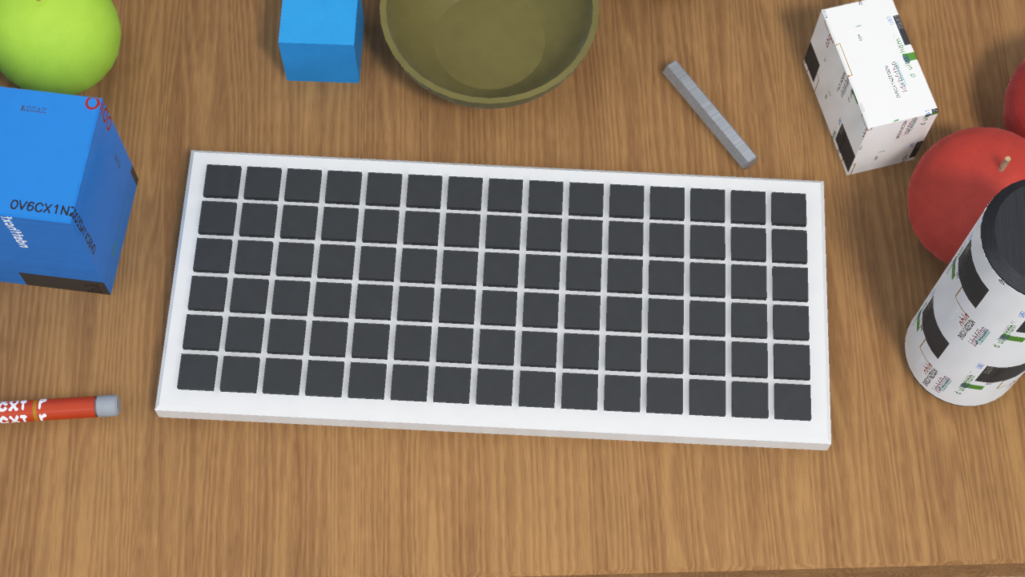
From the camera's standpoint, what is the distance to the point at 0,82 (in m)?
0.797

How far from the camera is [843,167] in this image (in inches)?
30.86

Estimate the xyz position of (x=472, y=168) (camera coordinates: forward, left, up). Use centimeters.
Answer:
(76.6, 1.9, 5.7)

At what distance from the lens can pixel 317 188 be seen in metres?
0.758

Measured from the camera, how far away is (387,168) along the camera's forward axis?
2.512ft

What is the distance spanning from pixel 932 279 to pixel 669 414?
14.8 cm

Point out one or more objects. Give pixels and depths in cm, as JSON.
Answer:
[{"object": "block", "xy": [322, 40], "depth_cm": 76.7}, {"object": "keyboard", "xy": [500, 300], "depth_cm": 73.7}]

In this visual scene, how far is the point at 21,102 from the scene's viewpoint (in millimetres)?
701

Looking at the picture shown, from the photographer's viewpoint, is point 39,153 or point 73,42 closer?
point 39,153

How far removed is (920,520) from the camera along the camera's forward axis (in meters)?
0.718

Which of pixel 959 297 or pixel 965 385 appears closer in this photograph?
pixel 959 297

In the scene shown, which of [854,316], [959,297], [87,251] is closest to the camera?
[959,297]

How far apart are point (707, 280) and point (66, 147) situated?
0.952ft

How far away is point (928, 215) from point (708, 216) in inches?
3.92

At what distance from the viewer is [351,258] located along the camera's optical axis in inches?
29.31

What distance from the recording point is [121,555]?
707 mm

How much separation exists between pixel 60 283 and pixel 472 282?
191 mm

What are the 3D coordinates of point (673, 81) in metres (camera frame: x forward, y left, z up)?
(0.795, -0.079, 0.102)
